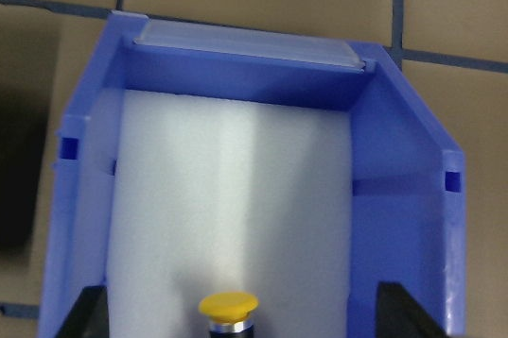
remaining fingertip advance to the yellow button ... 114mm
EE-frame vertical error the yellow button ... 64mm down
